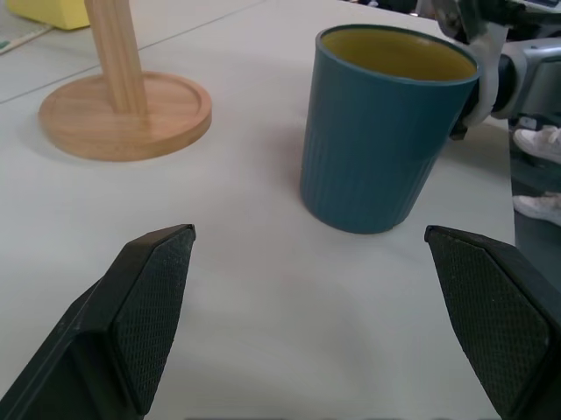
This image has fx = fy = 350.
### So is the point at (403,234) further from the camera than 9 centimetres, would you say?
yes

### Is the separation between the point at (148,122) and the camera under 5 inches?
no

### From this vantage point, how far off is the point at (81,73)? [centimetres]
32.8

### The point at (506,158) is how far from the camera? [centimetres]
28.3

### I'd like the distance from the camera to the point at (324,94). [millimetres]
162

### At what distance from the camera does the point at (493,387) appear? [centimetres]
7.0

